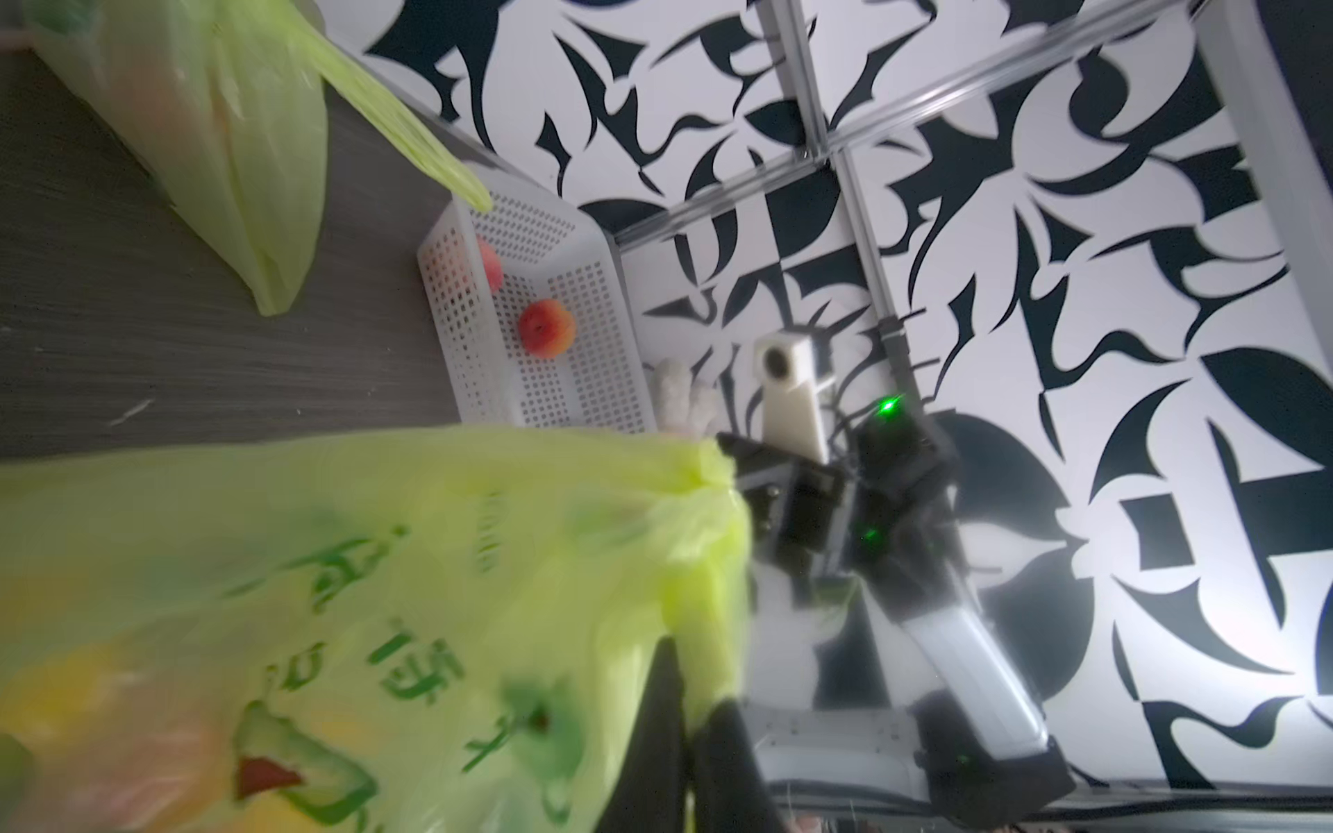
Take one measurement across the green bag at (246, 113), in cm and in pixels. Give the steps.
Real size ≈ 12.4 cm
Endpoints: (161, 187), (328, 43)
Size in the image = √((328 − 161)² + (187 − 43)²) = 221 px
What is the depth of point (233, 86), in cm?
24.0
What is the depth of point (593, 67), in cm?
58.7
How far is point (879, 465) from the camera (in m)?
0.334
